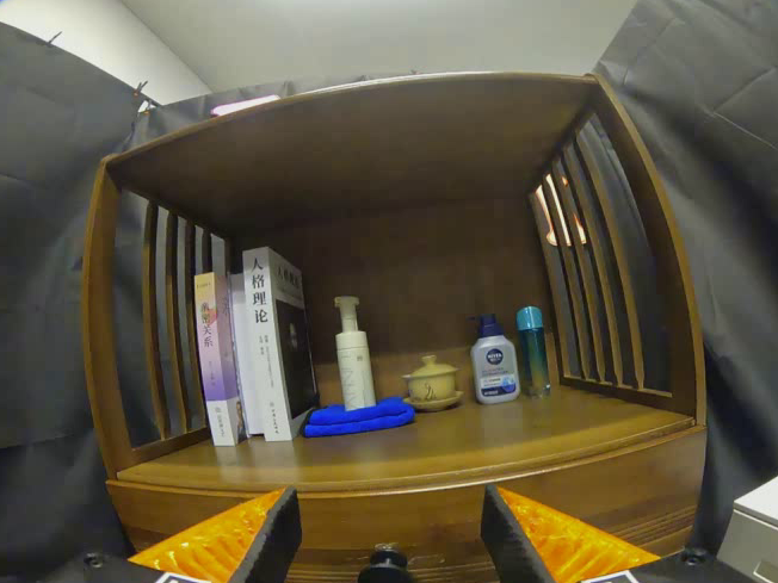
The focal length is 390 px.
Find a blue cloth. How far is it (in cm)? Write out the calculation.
Position in the image: (333, 422)
Endpoints: (307, 423), (413, 410)
Size in pixels = √((413 − 307)² + (423 − 410)²) = 107 px
Physical size ≈ 12.6 cm
Distance = focal length × physical size ÷ size in pixels = 390 × 12.6 ÷ 107 = 45.9 cm
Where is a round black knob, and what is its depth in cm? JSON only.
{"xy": [386, 581], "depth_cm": 22.5}
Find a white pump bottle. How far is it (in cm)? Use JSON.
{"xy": [354, 366], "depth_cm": 51.5}
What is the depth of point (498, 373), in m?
0.517
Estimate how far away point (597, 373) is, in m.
0.455
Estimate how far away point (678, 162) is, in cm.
93.3
